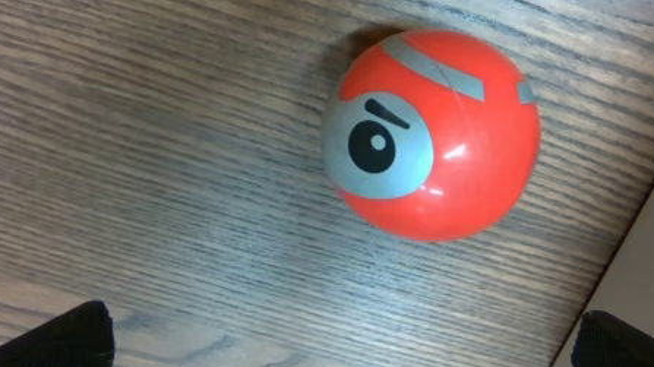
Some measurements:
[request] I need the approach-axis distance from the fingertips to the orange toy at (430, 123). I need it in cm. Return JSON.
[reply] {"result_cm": 2.9}
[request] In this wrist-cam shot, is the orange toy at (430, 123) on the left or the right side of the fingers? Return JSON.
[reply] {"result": "right"}
